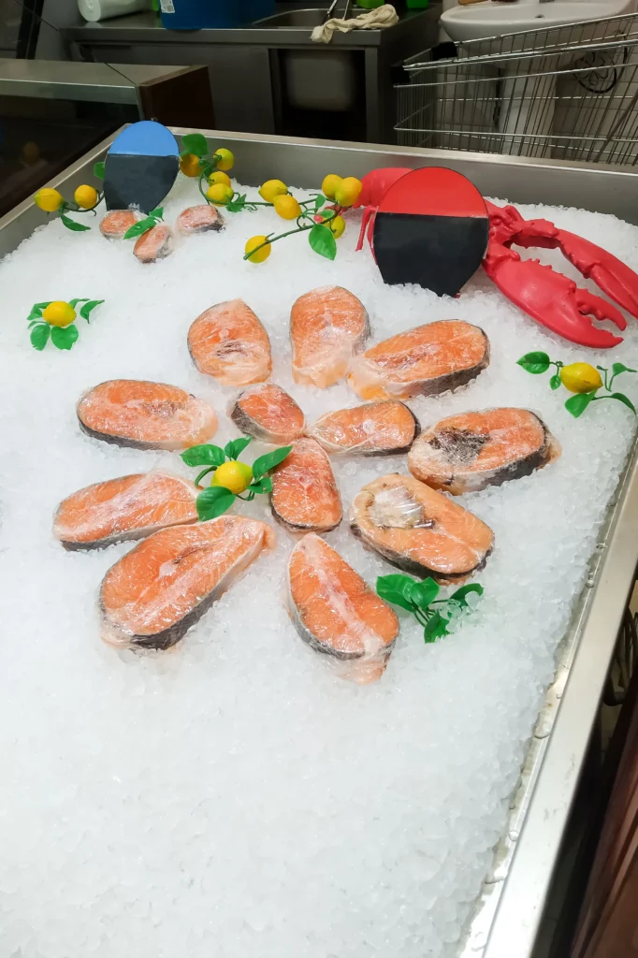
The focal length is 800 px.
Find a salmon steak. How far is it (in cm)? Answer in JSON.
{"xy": [176, 579], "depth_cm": 68.4}
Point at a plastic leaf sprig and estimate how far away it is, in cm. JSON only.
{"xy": [579, 381], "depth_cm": 80.8}
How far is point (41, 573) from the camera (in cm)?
73.9
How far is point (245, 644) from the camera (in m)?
0.677
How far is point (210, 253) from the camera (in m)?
1.149
